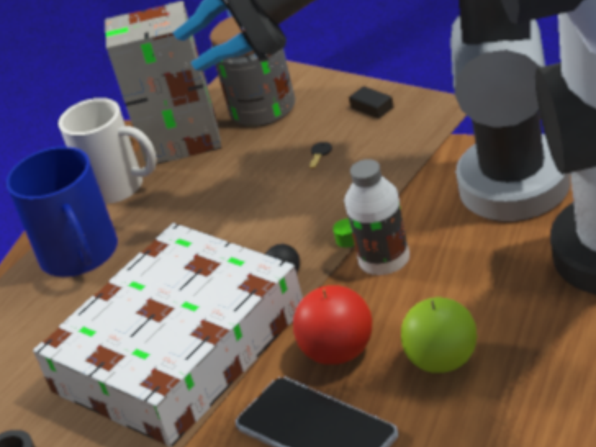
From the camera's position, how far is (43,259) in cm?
158.1

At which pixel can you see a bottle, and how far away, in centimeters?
[375, 220], 143.8 centimeters

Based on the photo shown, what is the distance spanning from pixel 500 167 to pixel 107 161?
45.8 centimetres

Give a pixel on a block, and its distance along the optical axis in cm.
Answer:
(370, 102), 169.8 cm

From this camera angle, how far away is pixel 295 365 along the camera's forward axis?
55.31 inches

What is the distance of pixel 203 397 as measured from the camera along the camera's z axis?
4.491 ft

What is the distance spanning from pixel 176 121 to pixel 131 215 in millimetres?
125

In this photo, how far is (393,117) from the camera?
1698 millimetres

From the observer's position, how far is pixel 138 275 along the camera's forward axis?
4.808ft

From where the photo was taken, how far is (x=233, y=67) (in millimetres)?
1684

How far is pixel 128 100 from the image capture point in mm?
1661

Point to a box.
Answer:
[171,333]

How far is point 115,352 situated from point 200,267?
0.132 m

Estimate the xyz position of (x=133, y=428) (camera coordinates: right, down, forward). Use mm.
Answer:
(-157, 195, 1376)

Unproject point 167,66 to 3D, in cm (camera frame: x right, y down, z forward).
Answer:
(-15.0, -18.1, 164.0)

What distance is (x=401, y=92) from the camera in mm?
1736
